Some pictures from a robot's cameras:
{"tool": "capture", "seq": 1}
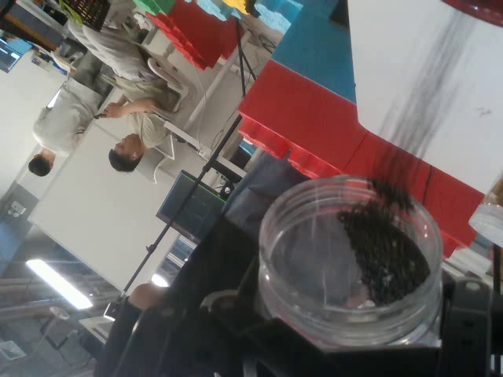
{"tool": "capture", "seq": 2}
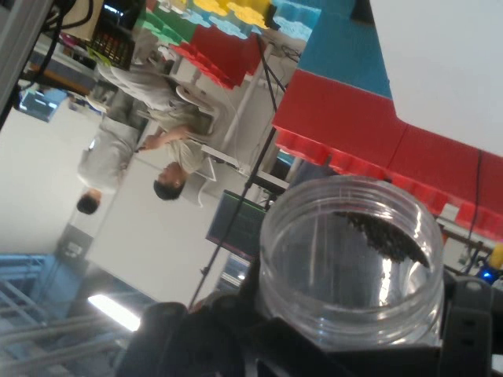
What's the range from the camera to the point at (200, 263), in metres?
Around 3.17 m.
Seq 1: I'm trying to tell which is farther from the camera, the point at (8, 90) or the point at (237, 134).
The point at (8, 90) lies farther out.
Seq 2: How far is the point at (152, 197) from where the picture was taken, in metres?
Maybe 3.28 m.
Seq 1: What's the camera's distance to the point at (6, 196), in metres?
The point at (6, 196) sits about 5.22 m away.
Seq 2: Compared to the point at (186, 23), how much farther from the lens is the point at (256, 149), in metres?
Estimated 0.81 m.
